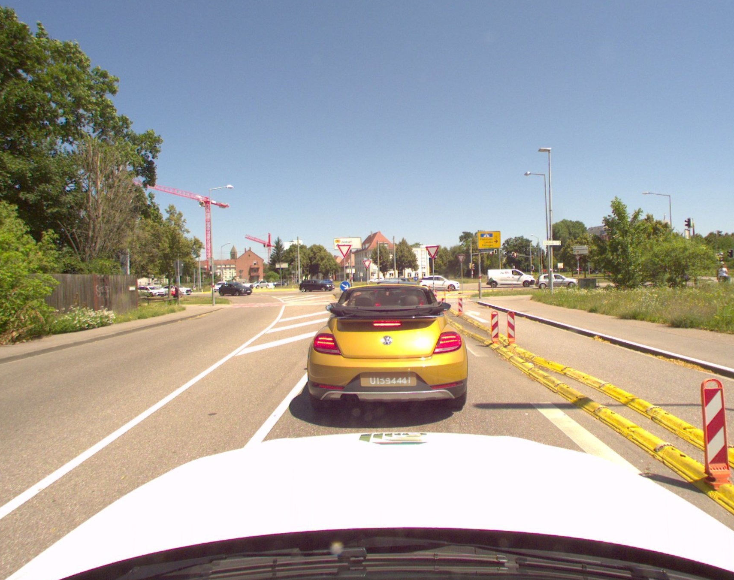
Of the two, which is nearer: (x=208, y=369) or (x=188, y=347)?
(x=208, y=369)

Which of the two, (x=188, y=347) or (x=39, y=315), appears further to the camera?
(x=39, y=315)

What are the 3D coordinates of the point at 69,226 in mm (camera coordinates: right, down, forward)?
(-13280, -2853, 19331)

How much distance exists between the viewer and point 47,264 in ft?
52.4

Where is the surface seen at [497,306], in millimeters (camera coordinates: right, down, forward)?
(6151, 763, 19132)

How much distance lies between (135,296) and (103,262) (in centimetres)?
319

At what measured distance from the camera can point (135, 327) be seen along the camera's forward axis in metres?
15.8

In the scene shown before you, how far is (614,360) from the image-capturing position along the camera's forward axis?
23.3 feet

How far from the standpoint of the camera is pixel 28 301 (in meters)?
13.2

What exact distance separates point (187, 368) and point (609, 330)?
9521 mm

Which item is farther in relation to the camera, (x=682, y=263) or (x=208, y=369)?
(x=682, y=263)

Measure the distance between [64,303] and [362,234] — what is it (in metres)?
16.5

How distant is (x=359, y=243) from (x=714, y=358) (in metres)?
22.2

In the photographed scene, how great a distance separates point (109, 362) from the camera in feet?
29.8

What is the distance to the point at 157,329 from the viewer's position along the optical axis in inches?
626

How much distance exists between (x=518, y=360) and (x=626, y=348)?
3.06 meters

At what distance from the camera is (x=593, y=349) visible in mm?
8335

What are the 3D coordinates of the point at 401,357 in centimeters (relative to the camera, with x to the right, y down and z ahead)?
(37, 68, 425)

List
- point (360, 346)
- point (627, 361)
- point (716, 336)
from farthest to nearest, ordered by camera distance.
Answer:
point (716, 336) → point (627, 361) → point (360, 346)

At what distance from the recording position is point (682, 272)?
24.3 meters

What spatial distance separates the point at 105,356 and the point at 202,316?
12.3 metres

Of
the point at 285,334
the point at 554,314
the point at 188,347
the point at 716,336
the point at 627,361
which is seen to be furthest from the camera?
the point at 554,314

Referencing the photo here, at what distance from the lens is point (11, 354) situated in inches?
403
